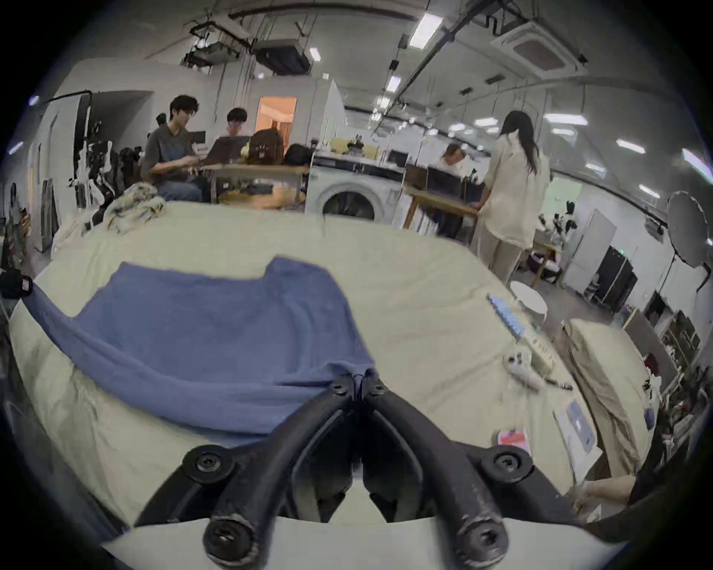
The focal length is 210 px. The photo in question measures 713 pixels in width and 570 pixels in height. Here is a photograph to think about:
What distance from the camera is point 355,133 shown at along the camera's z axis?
5.920 metres

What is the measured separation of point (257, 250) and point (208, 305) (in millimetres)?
256

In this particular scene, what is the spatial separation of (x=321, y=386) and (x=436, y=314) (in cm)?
32.1

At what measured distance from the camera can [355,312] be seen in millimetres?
428

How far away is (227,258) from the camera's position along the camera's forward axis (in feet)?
1.625

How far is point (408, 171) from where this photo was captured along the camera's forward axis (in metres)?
1.399

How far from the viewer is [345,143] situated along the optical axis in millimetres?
5603

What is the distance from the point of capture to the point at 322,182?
3.923ft

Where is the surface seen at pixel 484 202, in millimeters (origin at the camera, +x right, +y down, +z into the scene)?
(834, -540, 1141)

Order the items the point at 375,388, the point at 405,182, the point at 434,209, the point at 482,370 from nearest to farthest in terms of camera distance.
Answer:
the point at 375,388 → the point at 482,370 → the point at 405,182 → the point at 434,209

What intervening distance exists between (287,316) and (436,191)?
1.437 meters

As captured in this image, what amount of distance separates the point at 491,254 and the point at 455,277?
757 millimetres

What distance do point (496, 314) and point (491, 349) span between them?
0.574 ft

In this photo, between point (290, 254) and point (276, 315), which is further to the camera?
point (290, 254)

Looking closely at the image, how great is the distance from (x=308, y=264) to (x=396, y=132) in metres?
7.767

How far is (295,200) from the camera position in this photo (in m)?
1.501

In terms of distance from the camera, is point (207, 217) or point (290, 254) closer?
point (290, 254)

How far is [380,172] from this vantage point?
116.8 centimetres

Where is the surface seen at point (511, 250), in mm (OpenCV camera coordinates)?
(978, -217, 1086)

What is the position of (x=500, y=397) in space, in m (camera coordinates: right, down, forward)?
(0.274, 0.214, 0.304)

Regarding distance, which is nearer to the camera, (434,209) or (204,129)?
(434,209)

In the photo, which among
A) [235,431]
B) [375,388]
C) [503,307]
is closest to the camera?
[375,388]

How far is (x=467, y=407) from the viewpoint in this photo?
0.932 feet
